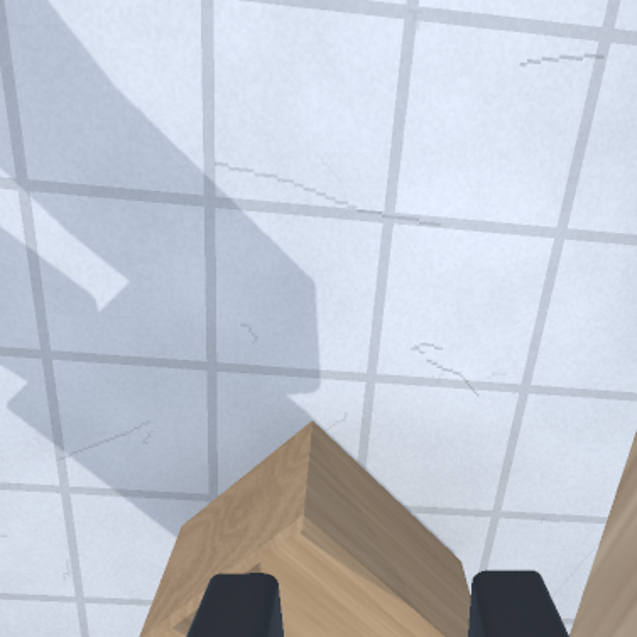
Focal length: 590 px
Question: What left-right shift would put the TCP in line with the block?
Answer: left by 0.2 in

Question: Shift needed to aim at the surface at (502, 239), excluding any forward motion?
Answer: right by 0.8 in / up by 2.0 in

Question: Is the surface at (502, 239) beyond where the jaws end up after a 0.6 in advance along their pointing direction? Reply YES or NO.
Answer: YES

